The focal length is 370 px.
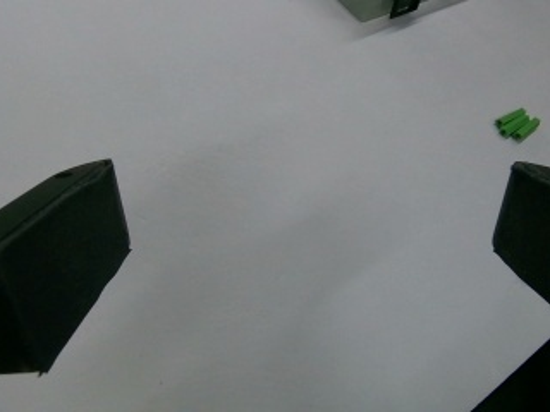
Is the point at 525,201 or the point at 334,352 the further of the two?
the point at 334,352

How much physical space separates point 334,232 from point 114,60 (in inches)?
7.51

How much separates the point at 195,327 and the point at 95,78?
17.9cm

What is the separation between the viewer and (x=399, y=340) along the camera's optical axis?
0.179 m

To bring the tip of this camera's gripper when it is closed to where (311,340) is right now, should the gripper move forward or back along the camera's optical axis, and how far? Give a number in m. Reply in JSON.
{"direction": "forward", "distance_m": 0.069}

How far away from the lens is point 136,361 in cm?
16.8

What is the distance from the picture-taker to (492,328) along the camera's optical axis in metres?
0.185

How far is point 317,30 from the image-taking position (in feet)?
0.953

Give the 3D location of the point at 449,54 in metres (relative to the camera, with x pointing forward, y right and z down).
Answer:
(0.287, 0.137, -0.120)

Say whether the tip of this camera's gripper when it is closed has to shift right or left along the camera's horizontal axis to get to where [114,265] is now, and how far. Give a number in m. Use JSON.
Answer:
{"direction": "left", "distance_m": 0.046}

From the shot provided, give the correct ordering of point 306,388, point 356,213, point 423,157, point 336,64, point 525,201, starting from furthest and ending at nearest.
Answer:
point 336,64
point 423,157
point 356,213
point 306,388
point 525,201

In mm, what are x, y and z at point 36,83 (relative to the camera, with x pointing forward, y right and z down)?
(244, -153, -79)

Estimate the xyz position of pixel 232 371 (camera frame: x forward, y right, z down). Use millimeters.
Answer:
(168, -19, 75)

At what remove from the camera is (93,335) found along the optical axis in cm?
17.2

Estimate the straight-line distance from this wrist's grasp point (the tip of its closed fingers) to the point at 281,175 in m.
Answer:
0.115

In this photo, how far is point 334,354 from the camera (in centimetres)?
17.4

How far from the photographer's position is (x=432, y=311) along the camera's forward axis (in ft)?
0.616

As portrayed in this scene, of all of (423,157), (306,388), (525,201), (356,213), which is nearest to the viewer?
(525,201)

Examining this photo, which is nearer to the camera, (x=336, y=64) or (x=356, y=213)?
(x=356, y=213)

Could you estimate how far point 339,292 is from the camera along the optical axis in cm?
18.9

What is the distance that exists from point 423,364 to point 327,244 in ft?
0.245

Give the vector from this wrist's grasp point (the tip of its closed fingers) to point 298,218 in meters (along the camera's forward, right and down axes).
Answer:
(0.101, 0.004, 0.012)

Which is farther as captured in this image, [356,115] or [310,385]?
[356,115]

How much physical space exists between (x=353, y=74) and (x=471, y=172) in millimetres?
107

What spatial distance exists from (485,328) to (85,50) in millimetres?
303

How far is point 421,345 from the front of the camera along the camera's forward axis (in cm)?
17.9

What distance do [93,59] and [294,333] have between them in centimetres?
22.4
